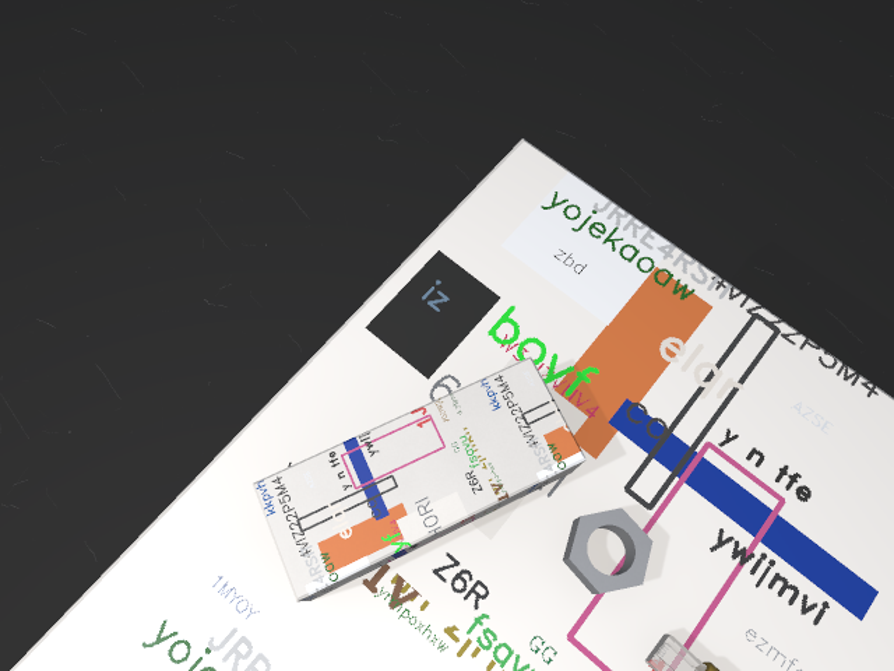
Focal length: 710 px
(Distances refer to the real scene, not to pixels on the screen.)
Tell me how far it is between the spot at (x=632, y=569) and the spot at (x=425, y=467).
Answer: 78 millimeters.
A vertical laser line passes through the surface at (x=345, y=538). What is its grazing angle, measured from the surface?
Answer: 90°.
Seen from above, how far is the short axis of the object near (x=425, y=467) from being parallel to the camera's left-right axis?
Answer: 62°.
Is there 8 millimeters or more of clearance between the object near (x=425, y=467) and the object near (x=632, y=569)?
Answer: Yes.
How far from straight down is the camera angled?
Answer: 20°.
